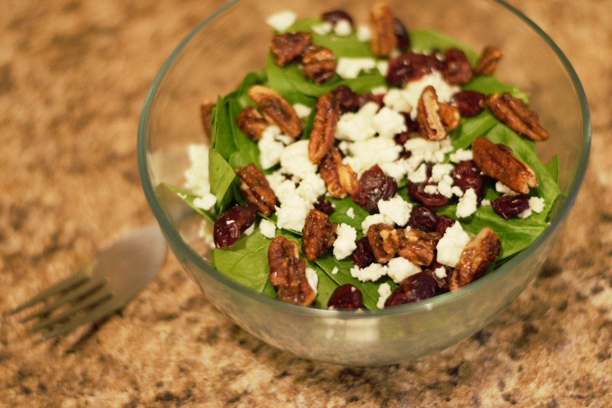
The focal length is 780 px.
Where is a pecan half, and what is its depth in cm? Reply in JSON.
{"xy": [323, 128], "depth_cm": 32.7}
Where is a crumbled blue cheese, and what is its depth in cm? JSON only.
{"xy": [452, 245], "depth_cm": 29.8}
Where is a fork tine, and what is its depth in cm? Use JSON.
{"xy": [67, 298], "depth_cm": 33.1}
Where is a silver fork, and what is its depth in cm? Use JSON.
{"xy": [101, 282], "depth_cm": 34.0}
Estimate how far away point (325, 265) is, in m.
0.304
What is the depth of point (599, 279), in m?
0.327
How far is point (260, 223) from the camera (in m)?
0.318
